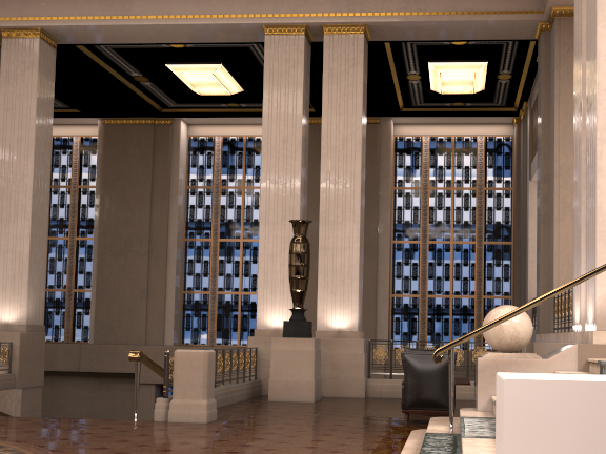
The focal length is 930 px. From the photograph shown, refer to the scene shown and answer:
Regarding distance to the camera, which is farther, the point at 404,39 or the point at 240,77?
the point at 240,77

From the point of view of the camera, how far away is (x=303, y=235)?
47.4 feet

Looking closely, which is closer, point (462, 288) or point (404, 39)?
point (404, 39)

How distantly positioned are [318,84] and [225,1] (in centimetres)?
406

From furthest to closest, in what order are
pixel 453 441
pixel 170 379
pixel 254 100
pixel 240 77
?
pixel 254 100 → pixel 240 77 → pixel 170 379 → pixel 453 441

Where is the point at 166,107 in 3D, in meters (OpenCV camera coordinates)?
(-3.31, -2.91, 23.13)

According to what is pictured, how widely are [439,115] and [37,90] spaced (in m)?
9.63

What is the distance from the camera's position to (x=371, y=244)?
73.2ft

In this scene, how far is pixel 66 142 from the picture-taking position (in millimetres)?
24618

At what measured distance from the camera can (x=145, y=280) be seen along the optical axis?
2314 cm

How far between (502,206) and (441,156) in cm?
197

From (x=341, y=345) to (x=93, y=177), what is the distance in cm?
1145

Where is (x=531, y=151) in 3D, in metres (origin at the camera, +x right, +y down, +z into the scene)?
(5.00, -1.64, 20.05)

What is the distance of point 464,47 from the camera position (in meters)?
17.6

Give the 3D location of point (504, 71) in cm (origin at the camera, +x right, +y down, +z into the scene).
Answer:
(415, -319, 1901)

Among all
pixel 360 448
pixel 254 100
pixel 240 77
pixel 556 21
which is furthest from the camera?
pixel 254 100

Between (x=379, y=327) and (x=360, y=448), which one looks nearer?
(x=360, y=448)

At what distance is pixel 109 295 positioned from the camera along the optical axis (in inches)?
915

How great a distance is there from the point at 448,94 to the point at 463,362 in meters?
6.20

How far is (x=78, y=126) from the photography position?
967 inches

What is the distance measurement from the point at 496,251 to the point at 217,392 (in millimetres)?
11647

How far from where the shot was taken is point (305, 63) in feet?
53.6

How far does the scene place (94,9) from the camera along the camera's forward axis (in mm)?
16710
